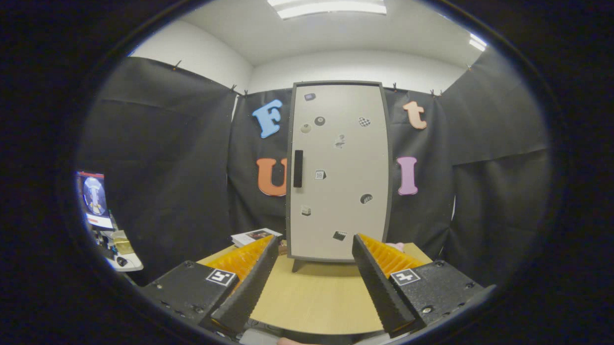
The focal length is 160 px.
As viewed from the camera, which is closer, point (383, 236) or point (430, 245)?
point (383, 236)

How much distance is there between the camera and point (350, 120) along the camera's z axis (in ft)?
1.704

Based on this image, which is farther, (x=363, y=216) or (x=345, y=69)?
(x=345, y=69)

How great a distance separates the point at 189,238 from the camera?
0.814 m

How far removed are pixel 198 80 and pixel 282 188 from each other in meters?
1.174

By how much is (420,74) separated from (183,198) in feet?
8.836

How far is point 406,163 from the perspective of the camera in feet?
3.110

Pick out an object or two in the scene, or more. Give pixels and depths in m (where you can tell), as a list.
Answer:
- shoe cabinet (338, 172): 0.522 m
- booklet (255, 235): 0.841 m
- wooden table (316, 298)
- dark handle (298, 168): 0.540 m

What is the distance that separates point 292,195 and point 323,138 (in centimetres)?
24.7

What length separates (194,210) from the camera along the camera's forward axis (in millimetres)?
906

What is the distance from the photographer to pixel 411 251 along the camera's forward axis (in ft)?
2.148

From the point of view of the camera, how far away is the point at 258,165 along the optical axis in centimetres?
119.4

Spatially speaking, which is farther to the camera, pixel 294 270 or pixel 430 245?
pixel 430 245

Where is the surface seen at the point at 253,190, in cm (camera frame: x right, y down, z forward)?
(-41.9, 16.0, 118.8)

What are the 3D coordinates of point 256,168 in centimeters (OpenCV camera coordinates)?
(-39.0, -3.8, 119.7)

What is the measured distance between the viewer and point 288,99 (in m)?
1.129

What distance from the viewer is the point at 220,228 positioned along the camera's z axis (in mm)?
1097

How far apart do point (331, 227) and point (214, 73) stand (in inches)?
80.39
